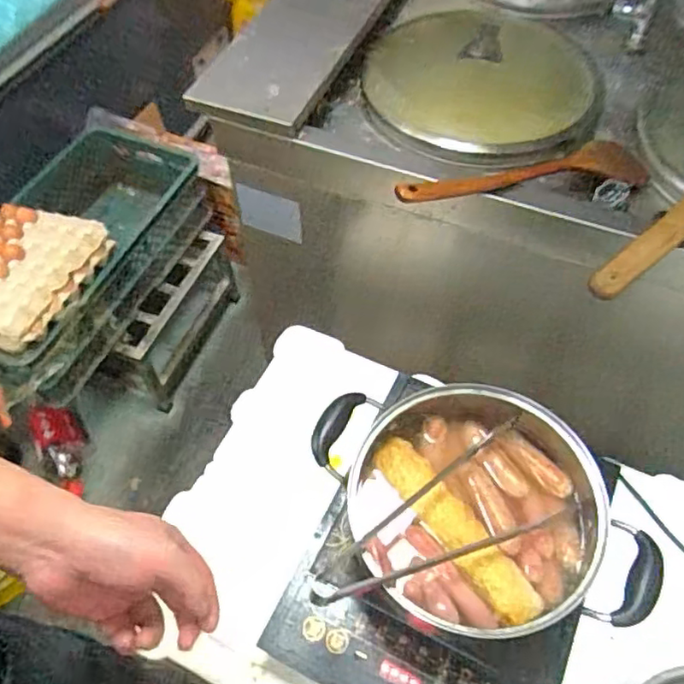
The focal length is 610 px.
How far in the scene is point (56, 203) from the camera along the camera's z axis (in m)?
1.66

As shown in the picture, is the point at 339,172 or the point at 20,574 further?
the point at 339,172

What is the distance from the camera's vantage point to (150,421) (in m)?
1.65

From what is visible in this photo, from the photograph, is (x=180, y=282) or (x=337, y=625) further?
(x=180, y=282)

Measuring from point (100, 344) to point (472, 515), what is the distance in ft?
3.25

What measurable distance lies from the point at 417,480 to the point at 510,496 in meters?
0.10

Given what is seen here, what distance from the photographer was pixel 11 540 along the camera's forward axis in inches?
15.09

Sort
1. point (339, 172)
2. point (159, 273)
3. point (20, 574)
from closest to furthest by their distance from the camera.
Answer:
point (20, 574) → point (339, 172) → point (159, 273)

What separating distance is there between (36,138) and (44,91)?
120mm

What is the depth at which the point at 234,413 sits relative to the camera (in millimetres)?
823

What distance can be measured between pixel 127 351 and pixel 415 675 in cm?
104.5

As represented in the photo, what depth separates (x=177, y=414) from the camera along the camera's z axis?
65.54 inches

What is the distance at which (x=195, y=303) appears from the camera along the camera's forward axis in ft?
5.76

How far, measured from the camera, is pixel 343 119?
2.756 ft

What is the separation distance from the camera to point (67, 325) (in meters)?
1.21

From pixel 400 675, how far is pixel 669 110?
0.76m

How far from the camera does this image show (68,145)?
63.44 inches

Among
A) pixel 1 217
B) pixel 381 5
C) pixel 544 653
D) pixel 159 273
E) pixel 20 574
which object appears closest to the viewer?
pixel 20 574

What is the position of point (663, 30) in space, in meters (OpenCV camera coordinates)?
(0.467, -0.452, 0.879)

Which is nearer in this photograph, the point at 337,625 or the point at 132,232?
the point at 337,625

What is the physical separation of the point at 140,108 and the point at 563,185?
4.696 feet

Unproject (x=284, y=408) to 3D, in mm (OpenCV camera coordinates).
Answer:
(-80, 92, 838)

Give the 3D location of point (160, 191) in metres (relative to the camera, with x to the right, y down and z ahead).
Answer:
(-0.495, -0.409, 1.650)
